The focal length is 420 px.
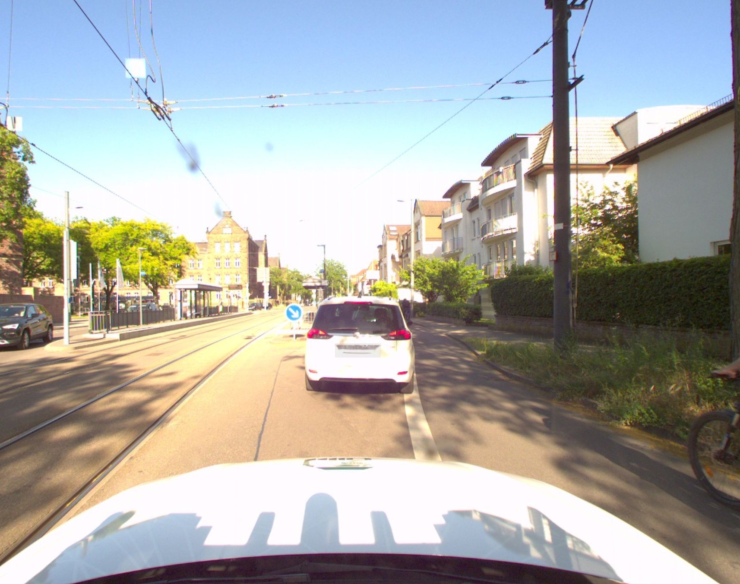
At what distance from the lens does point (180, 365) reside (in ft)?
32.7

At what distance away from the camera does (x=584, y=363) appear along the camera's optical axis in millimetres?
7254

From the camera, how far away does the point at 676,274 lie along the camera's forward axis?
1011 centimetres

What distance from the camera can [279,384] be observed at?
7.50 m

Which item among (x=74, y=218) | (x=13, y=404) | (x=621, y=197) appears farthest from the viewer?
(x=74, y=218)

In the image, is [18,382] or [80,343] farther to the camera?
[80,343]

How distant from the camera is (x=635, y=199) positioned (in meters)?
20.3

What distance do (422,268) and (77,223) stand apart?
53323mm

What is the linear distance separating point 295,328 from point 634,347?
1367 centimetres

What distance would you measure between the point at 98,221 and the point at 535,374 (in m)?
66.2

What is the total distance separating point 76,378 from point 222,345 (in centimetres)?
655

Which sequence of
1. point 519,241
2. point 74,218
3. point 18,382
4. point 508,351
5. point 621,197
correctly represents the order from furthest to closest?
1. point 74,218
2. point 519,241
3. point 621,197
4. point 508,351
5. point 18,382

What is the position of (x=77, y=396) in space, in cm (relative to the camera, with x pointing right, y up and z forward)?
(-494, -174, 660)

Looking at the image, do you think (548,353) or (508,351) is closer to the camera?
(548,353)

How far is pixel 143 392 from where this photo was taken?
6.91 meters

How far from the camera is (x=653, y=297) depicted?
1067 centimetres

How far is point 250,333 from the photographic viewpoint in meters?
20.2

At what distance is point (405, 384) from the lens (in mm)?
6570

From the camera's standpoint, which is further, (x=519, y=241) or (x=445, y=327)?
(x=519, y=241)

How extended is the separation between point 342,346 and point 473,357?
6219 mm

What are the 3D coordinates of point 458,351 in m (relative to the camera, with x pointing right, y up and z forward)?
(2.66, -1.80, 13.08)

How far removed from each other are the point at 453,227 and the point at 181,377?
110 ft

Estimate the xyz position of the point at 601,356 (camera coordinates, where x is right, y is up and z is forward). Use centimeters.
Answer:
(395, -110, 764)
